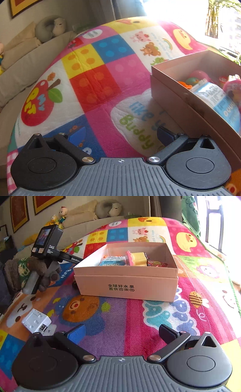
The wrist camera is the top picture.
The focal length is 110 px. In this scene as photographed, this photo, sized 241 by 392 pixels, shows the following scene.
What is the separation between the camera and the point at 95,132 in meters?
0.183

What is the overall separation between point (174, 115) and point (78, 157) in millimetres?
145

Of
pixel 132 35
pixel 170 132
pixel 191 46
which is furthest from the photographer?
pixel 191 46

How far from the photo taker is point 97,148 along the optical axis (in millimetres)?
158

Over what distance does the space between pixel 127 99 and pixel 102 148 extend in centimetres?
11.3

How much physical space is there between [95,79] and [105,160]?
0.710 feet

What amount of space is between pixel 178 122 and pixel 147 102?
0.249 ft

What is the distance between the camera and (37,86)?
24.2 cm

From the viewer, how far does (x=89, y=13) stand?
0.812m

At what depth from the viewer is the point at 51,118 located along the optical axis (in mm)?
204

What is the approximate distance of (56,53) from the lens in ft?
2.486

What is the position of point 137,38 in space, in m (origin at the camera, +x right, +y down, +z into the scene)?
(0.056, -0.202, 0.329)

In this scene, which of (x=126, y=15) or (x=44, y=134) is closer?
(x=44, y=134)

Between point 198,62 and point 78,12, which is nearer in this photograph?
point 198,62

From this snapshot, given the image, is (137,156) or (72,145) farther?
(137,156)

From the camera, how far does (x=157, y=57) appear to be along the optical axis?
0.317 metres

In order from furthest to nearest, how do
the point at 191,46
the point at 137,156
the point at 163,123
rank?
the point at 191,46 → the point at 163,123 → the point at 137,156

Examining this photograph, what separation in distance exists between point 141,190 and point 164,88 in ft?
0.475

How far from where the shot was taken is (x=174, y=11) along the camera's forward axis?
5.207ft

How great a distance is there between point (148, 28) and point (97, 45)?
21.3 cm

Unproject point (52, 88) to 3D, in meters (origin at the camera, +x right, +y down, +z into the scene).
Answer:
(-0.160, -0.025, 0.230)

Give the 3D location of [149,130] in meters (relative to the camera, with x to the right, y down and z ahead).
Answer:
(0.045, 0.047, 0.164)

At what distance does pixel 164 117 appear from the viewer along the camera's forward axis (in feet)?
0.572
